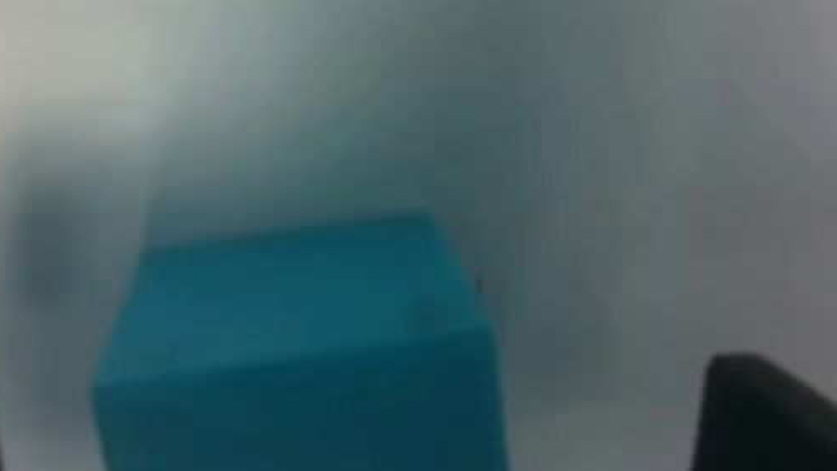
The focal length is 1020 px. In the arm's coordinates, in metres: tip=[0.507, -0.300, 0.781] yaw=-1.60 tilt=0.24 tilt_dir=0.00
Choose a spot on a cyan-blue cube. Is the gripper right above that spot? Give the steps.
Cyan-blue cube: pixel (301, 394)
Going straight down, the gripper lands at: (324, 414)
Offset right in the image ≈ -0.003 m
Offset up in the image ≈ 0.009 m
Image right, in the arm's axes = (cos(yaw), sin(yaw)) = (cos(-1.60), sin(-1.60)) = (-0.029, -1.000)
Image up, in the arm's axes = (-sin(yaw), cos(yaw)) = (1.000, -0.029)
Move = offset right × image right + offset up × image up = -0.003 × (-0.029, -1.000) + 0.009 × (1.000, -0.029) = (0.009, 0.003) m
Goal = tip + move = (0.507, -0.300) + (0.009, 0.003) = (0.516, -0.297) m
Distance to move = √(0.009² + 0.003²) = 0.009 m
Lined up (within 0.02 m)? 0.009 < 0.02, so yes
